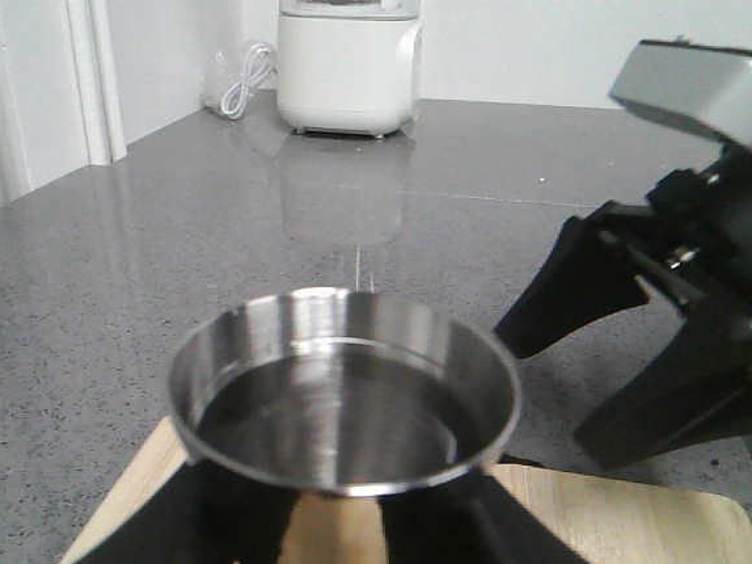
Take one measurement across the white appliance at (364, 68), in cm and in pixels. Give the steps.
Physical size ≈ 20.4 cm
Endpoints: (278, 68), (418, 68)
Apparent size = 418 - 278 = 140 px
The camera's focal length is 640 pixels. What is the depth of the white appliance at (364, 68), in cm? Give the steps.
Distance from the camera = focal length · physical size / apparent size = 640 · 20.4 / 140 = 93.3 cm
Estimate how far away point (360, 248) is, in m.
0.59
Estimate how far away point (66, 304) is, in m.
0.48
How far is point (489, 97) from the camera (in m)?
1.25
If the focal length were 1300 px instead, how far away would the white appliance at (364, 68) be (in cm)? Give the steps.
Distance from the camera = focal length · physical size / apparent size = 1300 · 20.4 / 140 = 189.4 cm
